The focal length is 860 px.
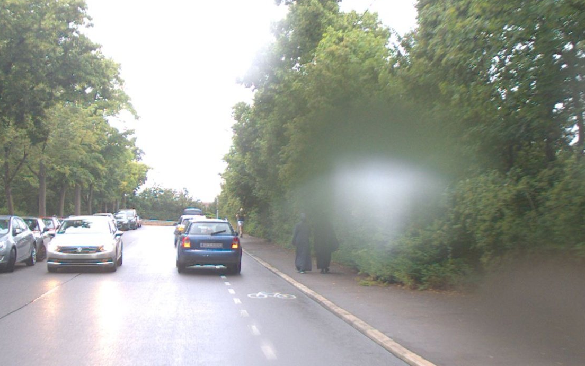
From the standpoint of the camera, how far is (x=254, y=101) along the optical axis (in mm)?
33867

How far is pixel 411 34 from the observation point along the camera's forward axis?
2183 cm

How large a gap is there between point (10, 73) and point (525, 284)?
2065cm

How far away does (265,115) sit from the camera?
33834mm

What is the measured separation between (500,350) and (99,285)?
34.6 ft

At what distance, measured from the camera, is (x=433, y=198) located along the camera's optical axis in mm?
18688

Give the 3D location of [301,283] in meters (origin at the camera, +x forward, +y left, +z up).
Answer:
(19.00, -0.20, -2.13)

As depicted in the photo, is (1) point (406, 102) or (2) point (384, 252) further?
(1) point (406, 102)

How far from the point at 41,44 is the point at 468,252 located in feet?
53.3

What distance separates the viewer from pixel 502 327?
11.9 m

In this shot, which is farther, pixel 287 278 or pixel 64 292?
pixel 287 278

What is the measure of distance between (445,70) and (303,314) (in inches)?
259

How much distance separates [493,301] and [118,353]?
8664mm

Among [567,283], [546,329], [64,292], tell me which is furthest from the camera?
[64,292]

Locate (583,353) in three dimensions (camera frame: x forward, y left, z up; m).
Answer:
(9.62, -3.28, -1.83)

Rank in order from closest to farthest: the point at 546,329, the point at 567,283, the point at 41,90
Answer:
the point at 546,329 < the point at 567,283 < the point at 41,90

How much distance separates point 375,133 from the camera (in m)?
21.6

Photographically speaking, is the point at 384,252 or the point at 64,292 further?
the point at 384,252

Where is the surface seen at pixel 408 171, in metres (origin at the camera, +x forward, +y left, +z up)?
(23.45, -3.17, 0.31)

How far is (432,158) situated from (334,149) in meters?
5.16

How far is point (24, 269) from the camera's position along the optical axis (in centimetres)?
2337

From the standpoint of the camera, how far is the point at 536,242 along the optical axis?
1557 centimetres

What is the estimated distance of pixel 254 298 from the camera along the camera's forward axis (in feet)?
53.7
